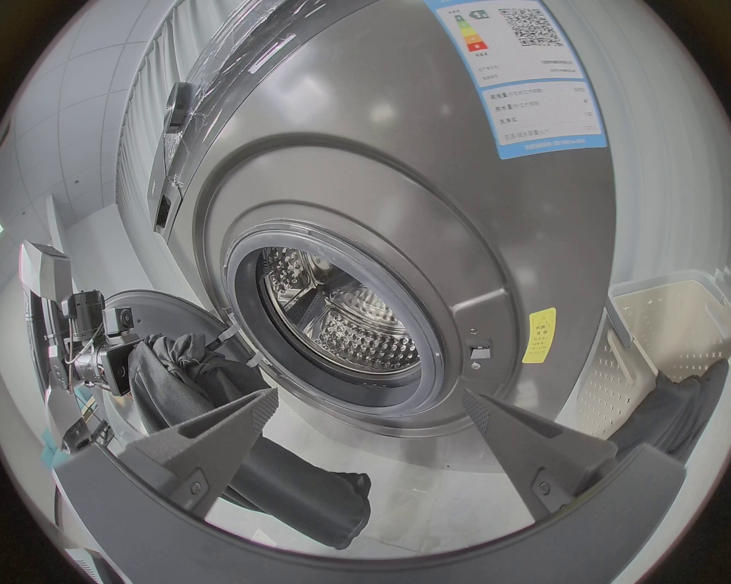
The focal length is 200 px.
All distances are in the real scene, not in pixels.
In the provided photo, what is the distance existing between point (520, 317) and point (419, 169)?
4.64 inches

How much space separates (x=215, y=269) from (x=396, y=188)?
296 mm

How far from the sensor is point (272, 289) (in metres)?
0.36

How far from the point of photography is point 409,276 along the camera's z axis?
14.5 centimetres

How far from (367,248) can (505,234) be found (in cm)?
9.2

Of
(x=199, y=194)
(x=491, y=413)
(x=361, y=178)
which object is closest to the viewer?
(x=491, y=413)

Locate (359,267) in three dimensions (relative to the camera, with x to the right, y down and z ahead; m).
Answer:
(-0.006, -0.018, 0.151)

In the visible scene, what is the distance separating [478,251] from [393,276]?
0.06 meters

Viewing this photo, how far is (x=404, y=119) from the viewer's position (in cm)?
8.3

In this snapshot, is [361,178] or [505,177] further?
[361,178]

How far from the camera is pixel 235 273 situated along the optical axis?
0.23 meters

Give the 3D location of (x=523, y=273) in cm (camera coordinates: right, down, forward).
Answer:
(9.6, -1.0, 10.1)

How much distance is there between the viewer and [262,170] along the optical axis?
0.14 meters

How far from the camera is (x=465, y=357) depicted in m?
0.16

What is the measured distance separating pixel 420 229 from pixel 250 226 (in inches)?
6.52

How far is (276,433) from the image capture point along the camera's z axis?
25.43 inches

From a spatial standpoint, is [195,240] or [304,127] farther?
[195,240]

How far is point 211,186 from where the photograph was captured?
6.39 inches

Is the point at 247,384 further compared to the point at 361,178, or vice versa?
the point at 247,384

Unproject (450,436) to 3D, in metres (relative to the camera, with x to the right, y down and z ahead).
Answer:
(0.129, 0.222, 0.245)

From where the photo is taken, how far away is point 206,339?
0.29m

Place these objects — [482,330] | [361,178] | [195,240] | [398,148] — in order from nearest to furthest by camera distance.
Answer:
[398,148], [361,178], [482,330], [195,240]
